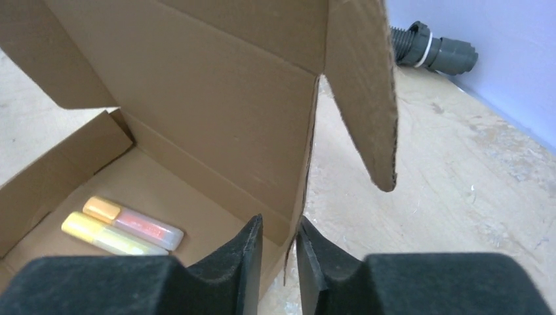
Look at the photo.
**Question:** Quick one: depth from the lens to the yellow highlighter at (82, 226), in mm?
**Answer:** 297 millimetres.

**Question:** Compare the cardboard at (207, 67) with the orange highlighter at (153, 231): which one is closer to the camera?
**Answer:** The cardboard.

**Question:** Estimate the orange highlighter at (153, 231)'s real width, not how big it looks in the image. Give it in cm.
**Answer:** 2.3 centimetres.

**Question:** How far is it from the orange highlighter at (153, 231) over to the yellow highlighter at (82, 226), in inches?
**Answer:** 2.9 inches.

